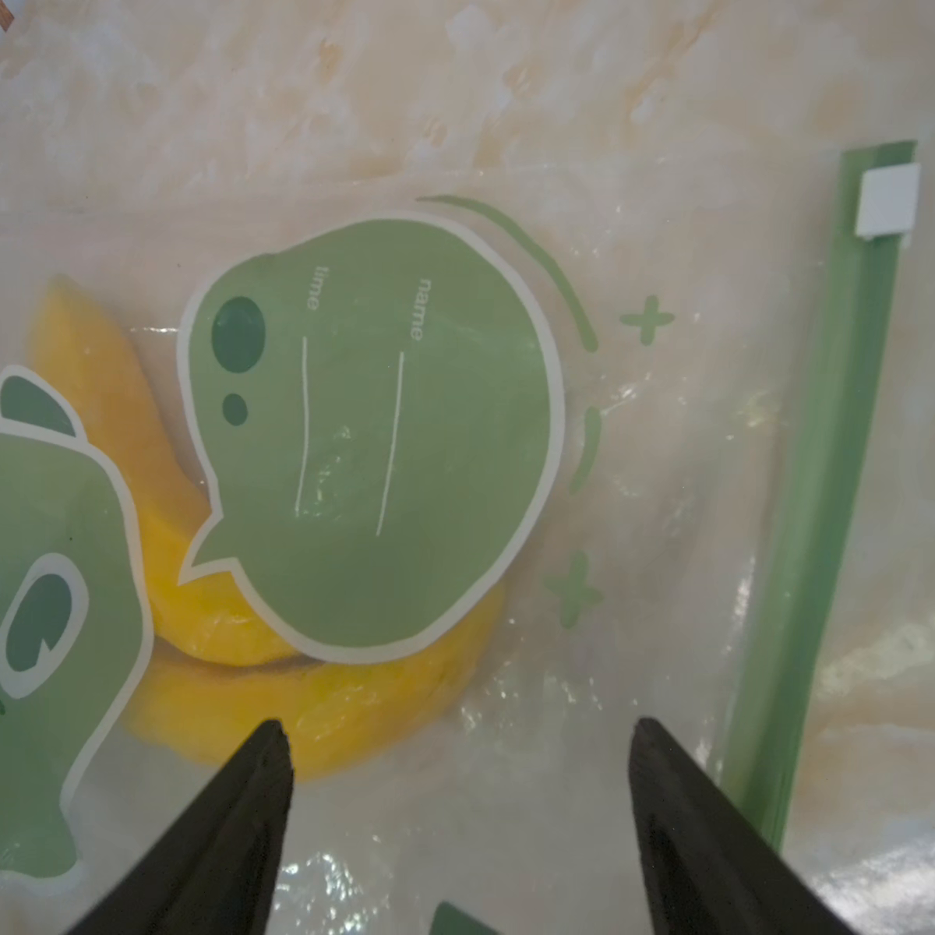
relative position of the printed green label at (x=372, y=375) wrt fingertips in gripper coords
I need it in mm. Tell me briefly.
It needs 23 millimetres left, 44 millimetres up and 69 millimetres forward.
